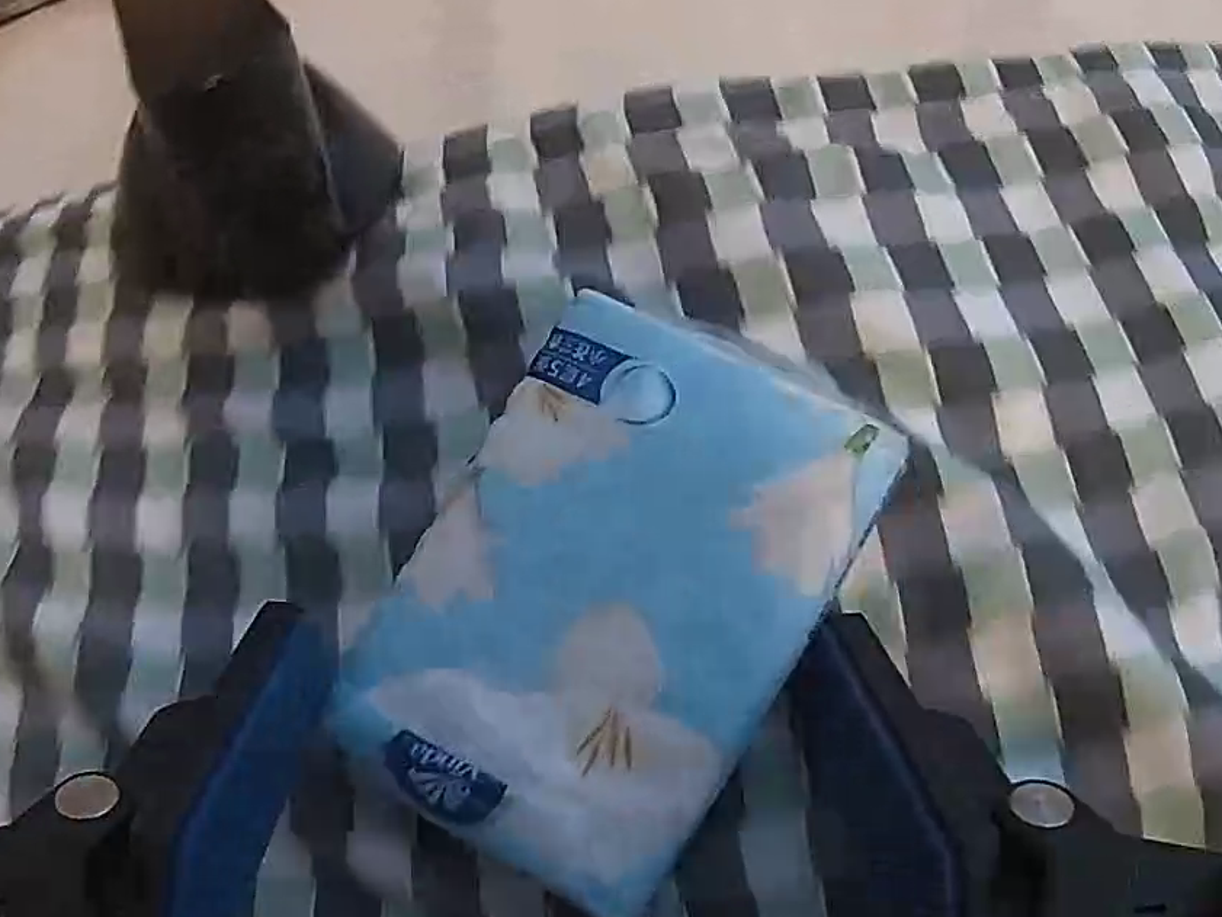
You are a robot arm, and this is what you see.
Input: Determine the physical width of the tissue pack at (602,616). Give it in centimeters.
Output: 4.8 cm
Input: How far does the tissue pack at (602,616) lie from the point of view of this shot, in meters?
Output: 0.107 m
